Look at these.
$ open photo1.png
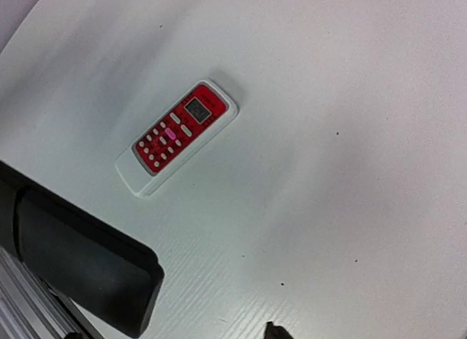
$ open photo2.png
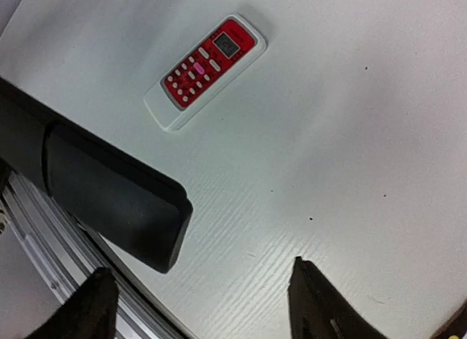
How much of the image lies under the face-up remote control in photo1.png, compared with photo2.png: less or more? less
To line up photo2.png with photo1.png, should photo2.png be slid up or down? down
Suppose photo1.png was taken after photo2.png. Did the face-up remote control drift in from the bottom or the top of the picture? the top
